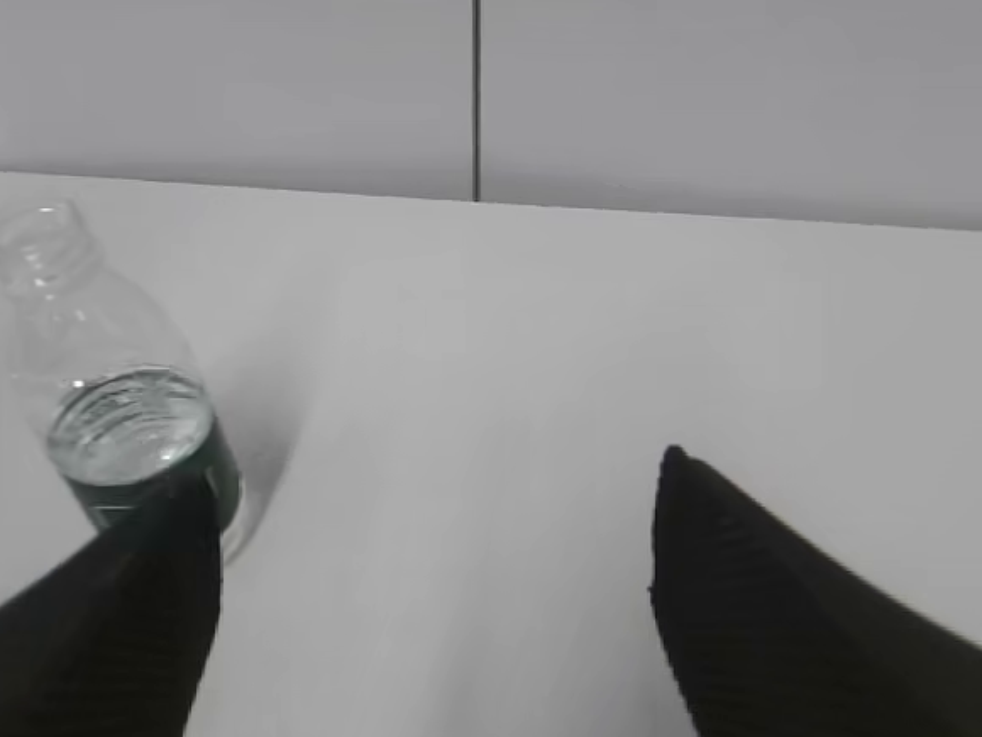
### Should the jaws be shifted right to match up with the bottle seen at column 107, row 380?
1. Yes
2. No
2. No

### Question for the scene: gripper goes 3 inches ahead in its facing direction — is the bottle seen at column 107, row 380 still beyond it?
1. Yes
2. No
1. Yes

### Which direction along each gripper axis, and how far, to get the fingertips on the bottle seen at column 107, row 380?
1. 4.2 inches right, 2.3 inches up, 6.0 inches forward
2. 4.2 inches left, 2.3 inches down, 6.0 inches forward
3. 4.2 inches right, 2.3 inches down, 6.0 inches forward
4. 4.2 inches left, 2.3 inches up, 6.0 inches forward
2. 4.2 inches left, 2.3 inches down, 6.0 inches forward

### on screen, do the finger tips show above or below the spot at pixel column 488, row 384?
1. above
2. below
2. below

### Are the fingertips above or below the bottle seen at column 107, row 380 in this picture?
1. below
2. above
1. below

